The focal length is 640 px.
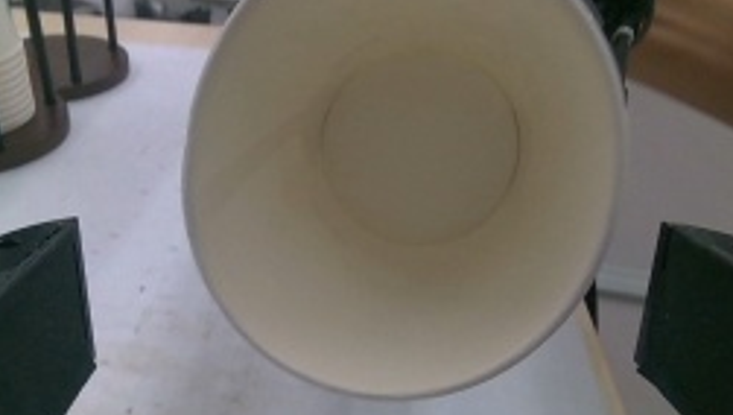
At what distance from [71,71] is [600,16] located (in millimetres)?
360

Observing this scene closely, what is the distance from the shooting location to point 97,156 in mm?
372

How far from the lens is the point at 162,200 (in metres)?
0.34

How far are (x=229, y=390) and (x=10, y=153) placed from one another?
21.2 cm

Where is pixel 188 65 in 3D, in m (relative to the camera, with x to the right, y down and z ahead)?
(-0.144, -0.114, 0.505)

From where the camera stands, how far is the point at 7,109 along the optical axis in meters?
0.35

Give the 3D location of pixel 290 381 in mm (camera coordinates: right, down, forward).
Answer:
(-30, 69, 245)

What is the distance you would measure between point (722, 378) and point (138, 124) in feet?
1.30

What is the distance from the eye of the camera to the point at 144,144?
392mm

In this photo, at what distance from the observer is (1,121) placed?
0.35 meters

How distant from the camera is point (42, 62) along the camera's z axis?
1.274 feet

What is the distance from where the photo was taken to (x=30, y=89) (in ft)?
1.24

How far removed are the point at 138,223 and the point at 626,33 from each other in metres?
0.24

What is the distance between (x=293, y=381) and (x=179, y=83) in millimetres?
303

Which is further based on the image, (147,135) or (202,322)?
(147,135)

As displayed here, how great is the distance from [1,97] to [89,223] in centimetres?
10.0

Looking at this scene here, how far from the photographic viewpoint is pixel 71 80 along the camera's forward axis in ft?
1.40

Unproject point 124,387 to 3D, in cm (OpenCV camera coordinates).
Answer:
(-9.3, 6.9, 23.2)

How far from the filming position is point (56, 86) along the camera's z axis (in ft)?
1.37
